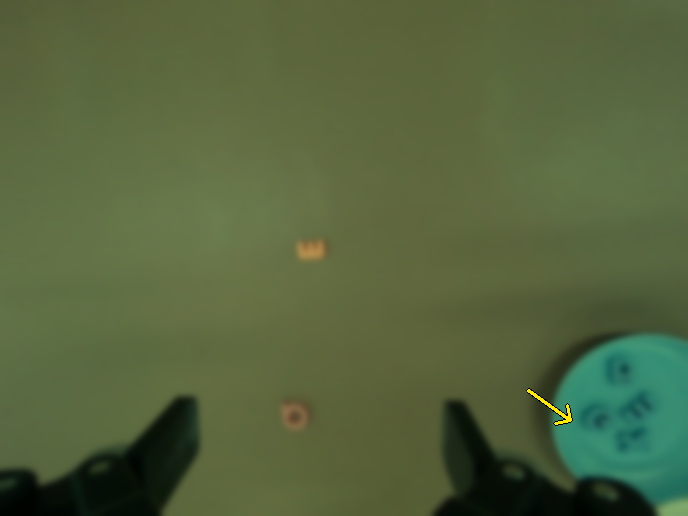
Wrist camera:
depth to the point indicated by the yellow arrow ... 48.5 centimetres.
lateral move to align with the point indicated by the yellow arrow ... Right by 27.1 centimetres.
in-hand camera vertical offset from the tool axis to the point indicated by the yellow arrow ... Down by 15.0 centimetres.
